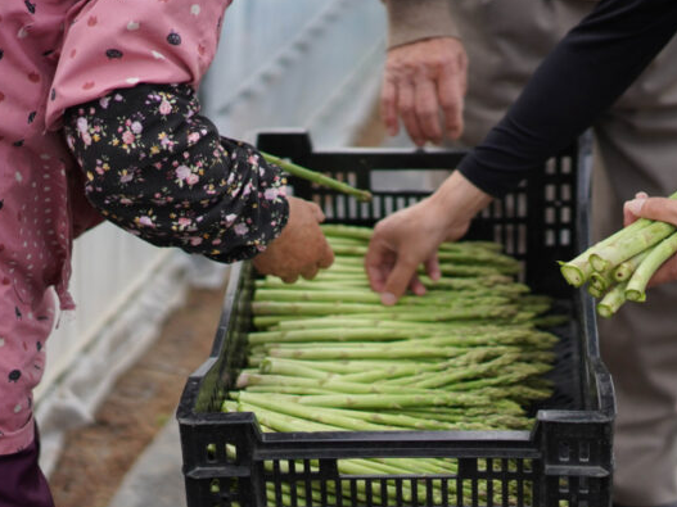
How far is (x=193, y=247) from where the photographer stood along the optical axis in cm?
233

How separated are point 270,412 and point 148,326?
9.01ft

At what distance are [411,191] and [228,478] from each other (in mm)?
1247

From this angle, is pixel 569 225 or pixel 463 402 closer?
pixel 463 402

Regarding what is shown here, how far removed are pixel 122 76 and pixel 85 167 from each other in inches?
7.3

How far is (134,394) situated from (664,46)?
8.55 ft

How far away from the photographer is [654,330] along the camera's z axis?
3734mm

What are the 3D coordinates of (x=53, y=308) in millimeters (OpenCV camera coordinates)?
(-572, 110, 2708)

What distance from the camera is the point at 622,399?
3840 millimetres

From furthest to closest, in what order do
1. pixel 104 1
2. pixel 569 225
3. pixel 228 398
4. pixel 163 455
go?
1. pixel 163 455
2. pixel 569 225
3. pixel 228 398
4. pixel 104 1

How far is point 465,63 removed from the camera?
340 centimetres

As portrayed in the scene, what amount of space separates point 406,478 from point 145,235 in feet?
2.04

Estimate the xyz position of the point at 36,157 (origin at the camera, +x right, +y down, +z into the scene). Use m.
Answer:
(-0.54, -0.17, 2.39)

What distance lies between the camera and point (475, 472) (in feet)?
7.51

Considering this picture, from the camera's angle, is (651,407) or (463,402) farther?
(651,407)

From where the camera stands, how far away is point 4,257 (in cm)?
240

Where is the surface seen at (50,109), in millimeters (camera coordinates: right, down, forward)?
(-460, -232, 2145)

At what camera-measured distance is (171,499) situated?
4301 mm

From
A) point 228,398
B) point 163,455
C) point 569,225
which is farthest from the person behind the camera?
point 163,455

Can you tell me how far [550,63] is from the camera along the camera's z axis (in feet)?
9.80

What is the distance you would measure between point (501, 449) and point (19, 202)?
955 millimetres

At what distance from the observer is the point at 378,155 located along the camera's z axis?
3394 mm

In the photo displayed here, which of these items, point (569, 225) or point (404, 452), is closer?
point (404, 452)
